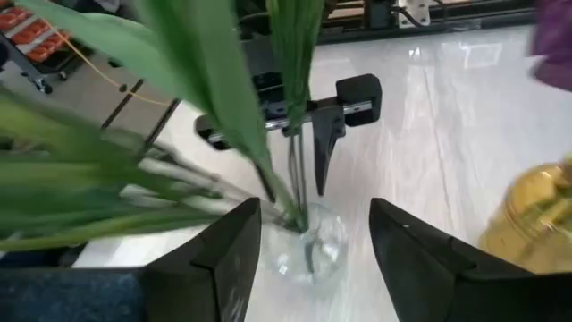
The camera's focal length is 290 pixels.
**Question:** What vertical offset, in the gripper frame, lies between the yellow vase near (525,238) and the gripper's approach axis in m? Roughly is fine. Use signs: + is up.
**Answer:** -0.07

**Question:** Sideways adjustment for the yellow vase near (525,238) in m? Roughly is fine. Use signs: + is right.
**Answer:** 0.16

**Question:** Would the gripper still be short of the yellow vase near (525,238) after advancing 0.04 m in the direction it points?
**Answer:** yes

